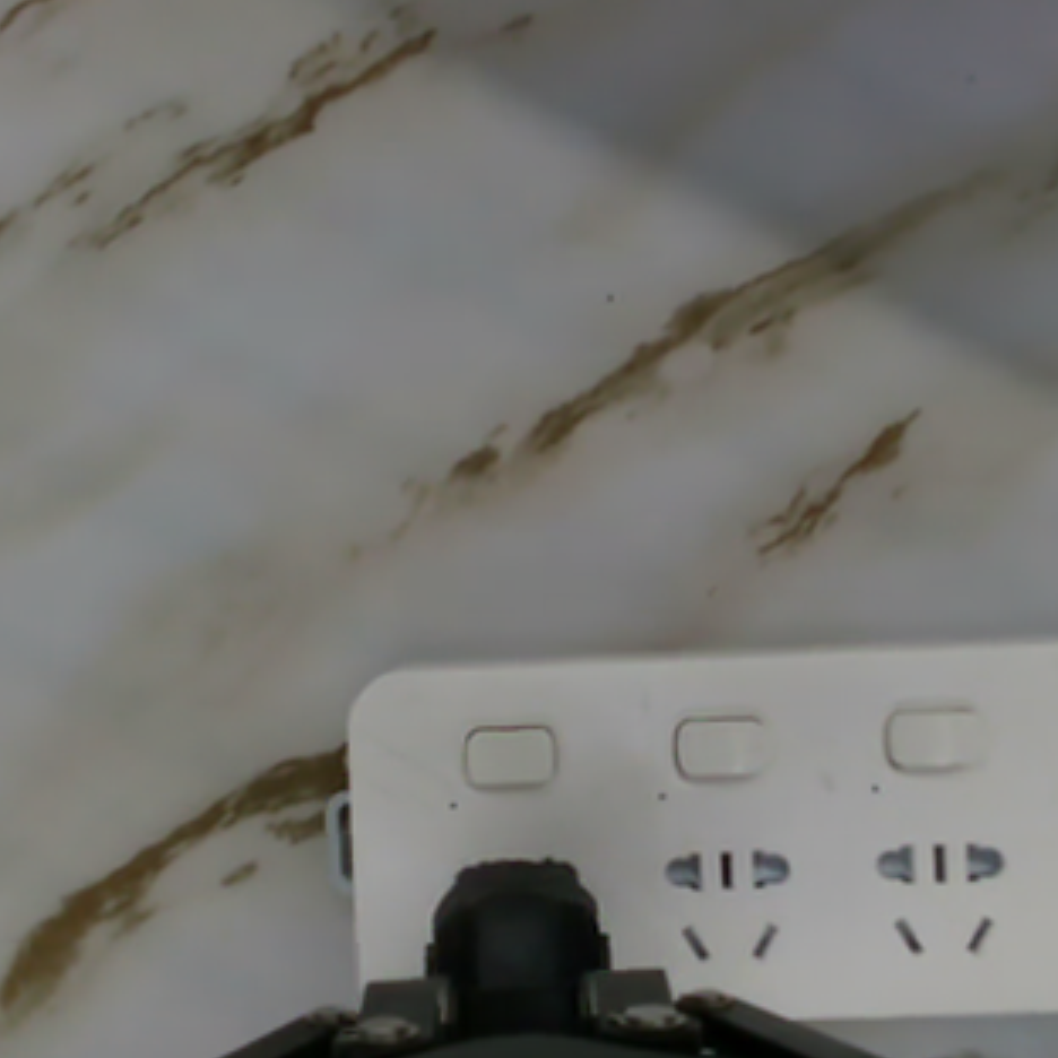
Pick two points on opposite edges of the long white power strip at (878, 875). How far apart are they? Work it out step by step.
Real span ≈ 6.0 cm
Opposite edges: (870, 648), (883, 1014)
Span in the image = √((883 − 870)² + (1014 − 648)²) = 366 px
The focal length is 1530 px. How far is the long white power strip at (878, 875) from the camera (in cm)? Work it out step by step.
Depth = focal length × real span ÷ span in the image = 1530 × 6.0 ÷ 366 = 25.1 cm
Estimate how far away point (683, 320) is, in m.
0.33
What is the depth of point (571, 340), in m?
0.33
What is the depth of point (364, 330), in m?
0.33
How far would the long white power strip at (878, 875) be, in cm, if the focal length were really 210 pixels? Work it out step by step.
Depth = focal length × real span ÷ span in the image = 210 × 6.0 ÷ 366 = 3.4 cm
